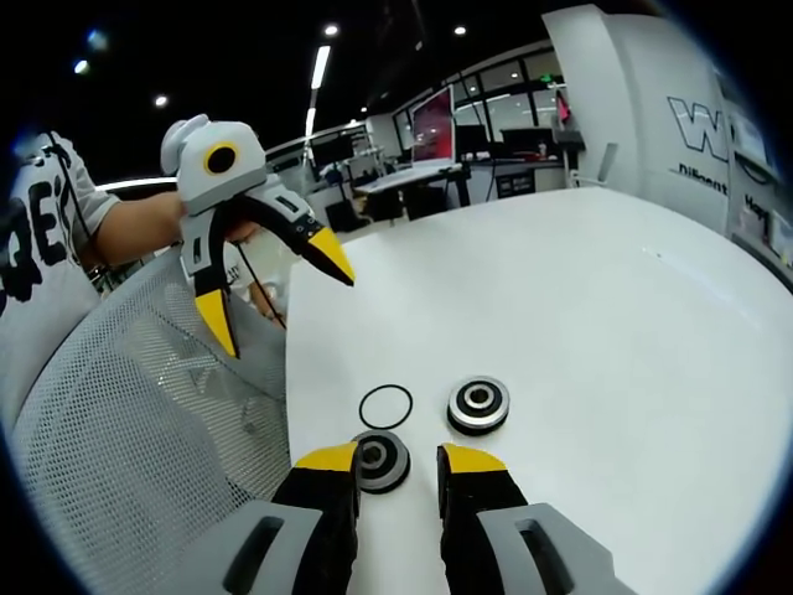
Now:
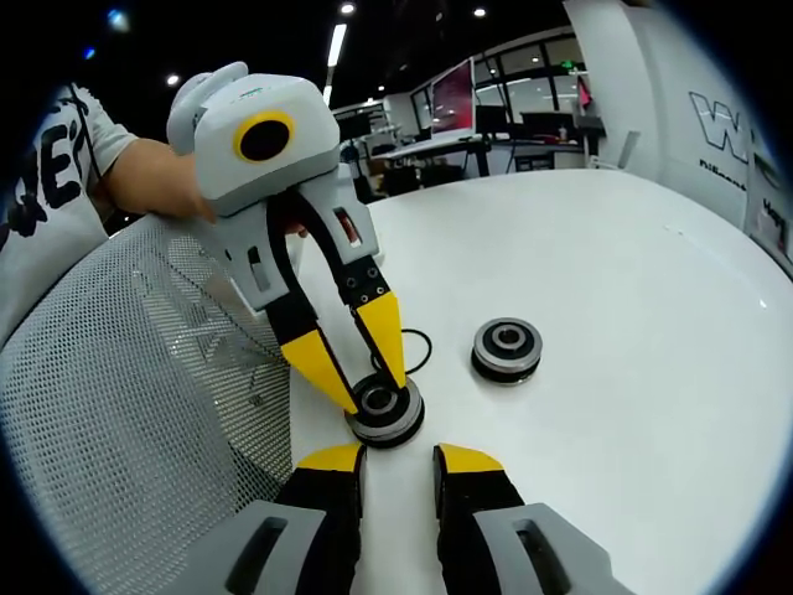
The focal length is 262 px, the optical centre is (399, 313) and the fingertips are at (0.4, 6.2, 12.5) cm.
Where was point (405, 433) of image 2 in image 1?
[394, 481]
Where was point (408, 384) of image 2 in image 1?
[393, 439]
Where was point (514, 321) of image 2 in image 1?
[484, 379]
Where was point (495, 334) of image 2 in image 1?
[466, 394]
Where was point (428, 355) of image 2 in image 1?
[409, 409]
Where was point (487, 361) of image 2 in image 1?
[460, 420]
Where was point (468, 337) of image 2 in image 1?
[445, 391]
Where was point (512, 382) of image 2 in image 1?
[485, 434]
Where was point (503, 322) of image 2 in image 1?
[474, 382]
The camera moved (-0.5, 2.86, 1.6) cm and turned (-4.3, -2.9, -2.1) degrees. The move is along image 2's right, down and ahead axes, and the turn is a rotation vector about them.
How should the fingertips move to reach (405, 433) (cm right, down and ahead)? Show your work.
Match in image 1: (394, 481)
Lens distortion: too large to triangulate
Depth ≈ 12.0 cm
Right of the camera ≈ 0.3 cm
Down from the camera ≈ 5.9 cm
Offset = (right, down, depth) − fingertips = (0.3, 5.9, 12.0) − (0.4, 6.2, 12.5) = (-0.1, -0.3, -0.5) cm
Between the fingers? yes
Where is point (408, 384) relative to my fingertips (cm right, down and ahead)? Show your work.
Match in image 1: (393, 439)
Lens distortion: too large to triangulate
Depth ≈ 13.5 cm
Right of the camera = (x − centre x) × depth / focal length = (408 − 399) × 13.5 / 262 = 0.5 cm
Down from the camera = (y − centre y) × depth / focal length = (384 − 313) × 13.5 / 262 = 3.7 cm
Offset = (right, down, depth) − fingertips = (0.5, 3.7, 13.5) − (0.4, 6.2, 12.5) = (0.1, -2.5, 1.0) cm
Between the fingers? no
